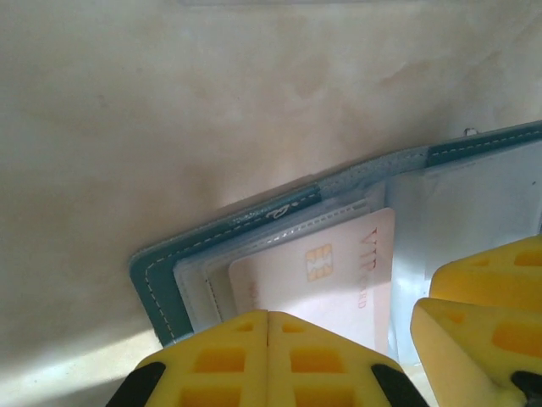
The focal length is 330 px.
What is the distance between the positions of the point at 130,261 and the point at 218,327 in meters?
0.028

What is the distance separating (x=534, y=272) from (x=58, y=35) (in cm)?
12.9

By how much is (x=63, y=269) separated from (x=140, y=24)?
0.190ft

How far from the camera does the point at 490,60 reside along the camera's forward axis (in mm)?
119

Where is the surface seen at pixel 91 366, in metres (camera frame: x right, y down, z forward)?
(-0.048, 0.045, 0.092)

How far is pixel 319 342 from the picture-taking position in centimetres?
7.3

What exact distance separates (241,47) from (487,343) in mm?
89

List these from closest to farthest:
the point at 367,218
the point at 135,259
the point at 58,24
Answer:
the point at 58,24, the point at 135,259, the point at 367,218

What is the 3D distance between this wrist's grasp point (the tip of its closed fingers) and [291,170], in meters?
0.046

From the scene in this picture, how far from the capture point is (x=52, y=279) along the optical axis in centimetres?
7.8

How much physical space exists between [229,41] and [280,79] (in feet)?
0.053

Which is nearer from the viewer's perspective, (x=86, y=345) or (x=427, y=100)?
(x=86, y=345)

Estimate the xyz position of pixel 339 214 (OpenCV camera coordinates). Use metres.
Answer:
(0.023, 0.003, 0.103)

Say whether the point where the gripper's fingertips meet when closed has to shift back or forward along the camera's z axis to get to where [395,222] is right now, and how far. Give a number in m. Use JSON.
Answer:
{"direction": "forward", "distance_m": 0.022}

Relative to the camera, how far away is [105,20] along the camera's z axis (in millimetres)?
65

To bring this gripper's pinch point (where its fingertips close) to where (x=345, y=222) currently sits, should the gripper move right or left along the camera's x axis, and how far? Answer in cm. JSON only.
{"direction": "right", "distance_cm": 2.4}

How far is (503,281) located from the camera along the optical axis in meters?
0.097

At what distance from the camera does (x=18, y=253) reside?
7.3 centimetres

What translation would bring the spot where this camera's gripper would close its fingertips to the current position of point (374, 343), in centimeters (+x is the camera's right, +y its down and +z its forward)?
(4.2, 2.0, 3.7)

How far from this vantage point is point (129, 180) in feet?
0.256

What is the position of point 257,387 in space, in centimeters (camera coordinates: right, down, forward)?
(-0.1, 3.1, 5.8)

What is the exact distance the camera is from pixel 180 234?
0.089 m

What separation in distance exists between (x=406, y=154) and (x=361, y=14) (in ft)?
0.151

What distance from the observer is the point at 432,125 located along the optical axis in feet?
0.386

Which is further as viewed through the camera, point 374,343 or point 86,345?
point 374,343

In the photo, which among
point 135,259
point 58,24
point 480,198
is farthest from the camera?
point 480,198

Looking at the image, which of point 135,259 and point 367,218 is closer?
point 135,259
